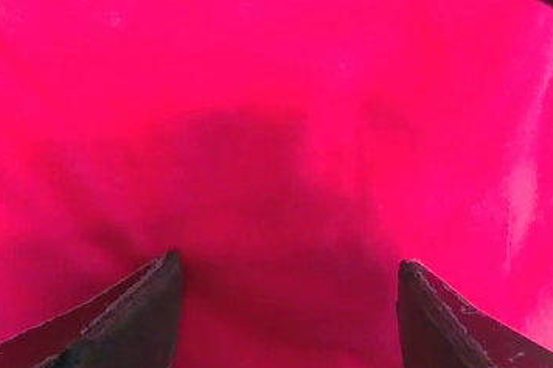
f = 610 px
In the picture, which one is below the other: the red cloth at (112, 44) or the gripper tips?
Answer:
The gripper tips
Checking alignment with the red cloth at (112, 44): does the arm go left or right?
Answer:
Left
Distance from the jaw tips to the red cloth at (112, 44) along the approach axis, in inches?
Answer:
Approximately 1.5 inches
